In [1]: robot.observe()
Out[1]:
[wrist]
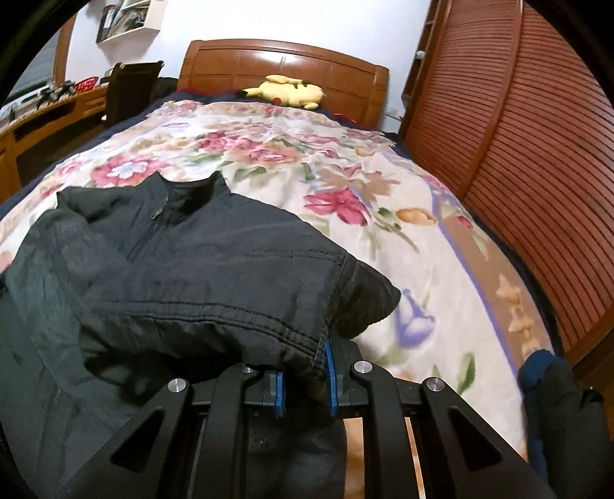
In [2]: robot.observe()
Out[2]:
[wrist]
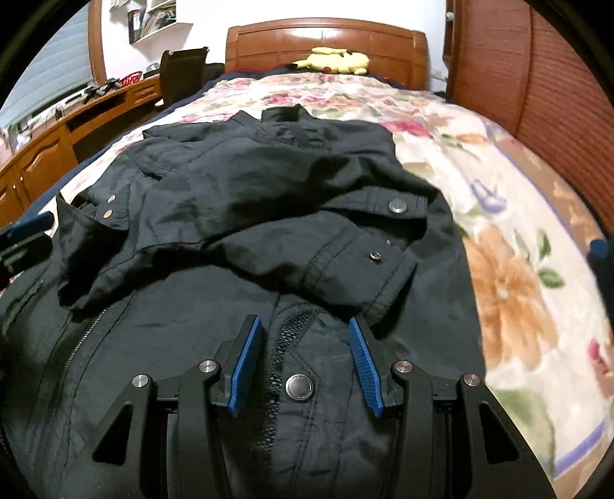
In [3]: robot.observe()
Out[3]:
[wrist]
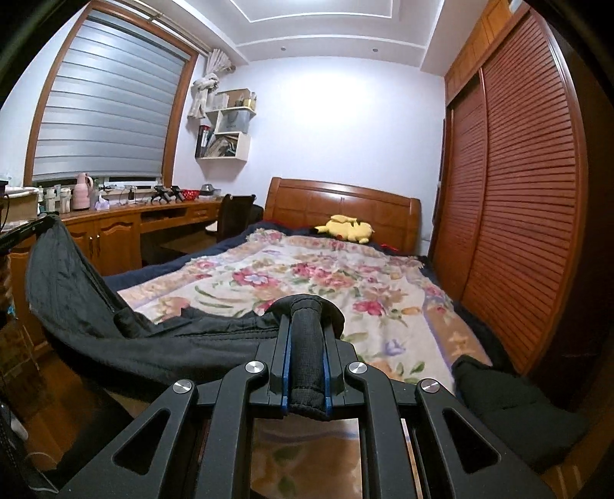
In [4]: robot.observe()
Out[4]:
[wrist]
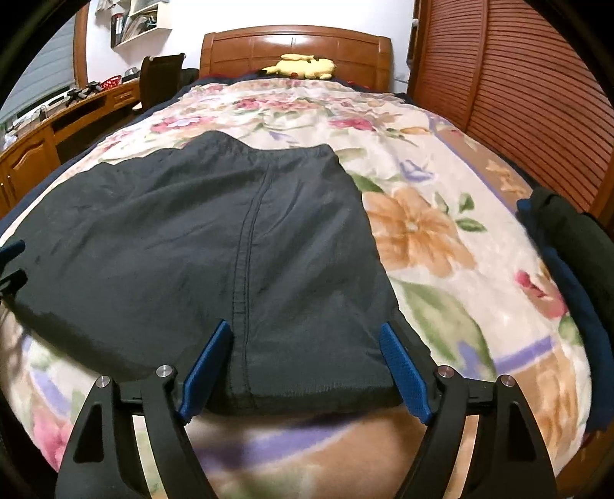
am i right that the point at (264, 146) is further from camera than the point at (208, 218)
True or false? true
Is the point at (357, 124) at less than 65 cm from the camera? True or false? true
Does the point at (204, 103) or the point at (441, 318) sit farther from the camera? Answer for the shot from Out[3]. point at (204, 103)
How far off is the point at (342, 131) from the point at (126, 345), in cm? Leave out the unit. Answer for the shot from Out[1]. 119
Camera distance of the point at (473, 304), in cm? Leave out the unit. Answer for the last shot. 16
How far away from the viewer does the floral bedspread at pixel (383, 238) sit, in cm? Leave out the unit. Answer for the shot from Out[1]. 39
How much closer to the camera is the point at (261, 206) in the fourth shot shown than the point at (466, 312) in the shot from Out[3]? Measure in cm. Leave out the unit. 58
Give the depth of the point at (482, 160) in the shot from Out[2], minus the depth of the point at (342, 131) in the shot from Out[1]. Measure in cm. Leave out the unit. -69
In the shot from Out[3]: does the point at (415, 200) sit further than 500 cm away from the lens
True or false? false
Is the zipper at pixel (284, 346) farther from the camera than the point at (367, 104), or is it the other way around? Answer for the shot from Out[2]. point at (367, 104)
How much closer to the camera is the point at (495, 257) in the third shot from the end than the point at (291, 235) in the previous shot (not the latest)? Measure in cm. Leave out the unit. 170
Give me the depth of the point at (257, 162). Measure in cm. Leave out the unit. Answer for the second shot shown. 18
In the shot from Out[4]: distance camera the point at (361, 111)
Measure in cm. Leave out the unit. 66
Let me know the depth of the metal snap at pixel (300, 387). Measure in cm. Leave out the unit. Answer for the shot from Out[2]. 10
